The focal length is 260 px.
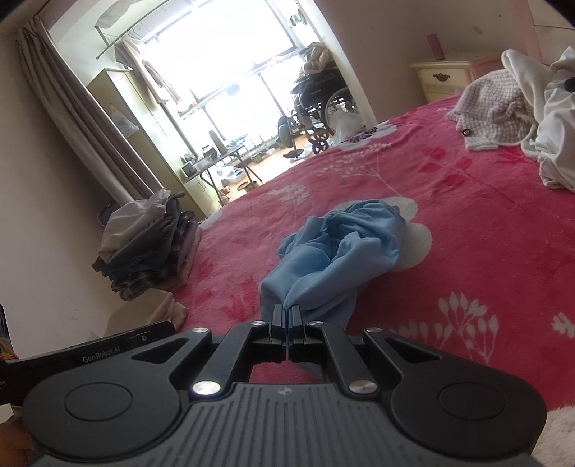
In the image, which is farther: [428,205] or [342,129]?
[342,129]

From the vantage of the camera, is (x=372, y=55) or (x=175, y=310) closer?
(x=175, y=310)

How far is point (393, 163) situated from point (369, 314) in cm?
40.2

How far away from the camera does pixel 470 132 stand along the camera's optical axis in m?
0.478

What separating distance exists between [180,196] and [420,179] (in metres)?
0.609

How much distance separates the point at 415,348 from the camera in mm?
72

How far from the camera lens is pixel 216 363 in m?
0.067

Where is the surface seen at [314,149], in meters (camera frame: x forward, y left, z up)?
(2.220, -0.244, 0.836)

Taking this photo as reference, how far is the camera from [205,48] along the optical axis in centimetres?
239.2

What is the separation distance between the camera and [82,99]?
3.792 ft

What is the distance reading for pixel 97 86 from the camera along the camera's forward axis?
4.656 ft

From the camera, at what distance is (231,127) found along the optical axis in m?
2.908

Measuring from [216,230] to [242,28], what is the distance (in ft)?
9.719

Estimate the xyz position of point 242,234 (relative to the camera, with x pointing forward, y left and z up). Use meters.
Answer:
(0.649, 0.106, 0.029)

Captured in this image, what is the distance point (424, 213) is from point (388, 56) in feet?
4.879

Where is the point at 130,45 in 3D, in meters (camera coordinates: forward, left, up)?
(1.710, 1.510, 1.948)

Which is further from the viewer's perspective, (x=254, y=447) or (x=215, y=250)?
(x=215, y=250)

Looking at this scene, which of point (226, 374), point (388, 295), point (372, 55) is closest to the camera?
point (226, 374)

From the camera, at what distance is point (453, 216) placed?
0.344 meters

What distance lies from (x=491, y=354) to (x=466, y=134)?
52.5 cm

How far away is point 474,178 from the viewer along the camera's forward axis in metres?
0.381

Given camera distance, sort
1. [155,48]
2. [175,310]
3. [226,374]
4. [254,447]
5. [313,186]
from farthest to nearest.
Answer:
[155,48]
[313,186]
[175,310]
[226,374]
[254,447]

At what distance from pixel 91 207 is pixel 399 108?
208.9 centimetres
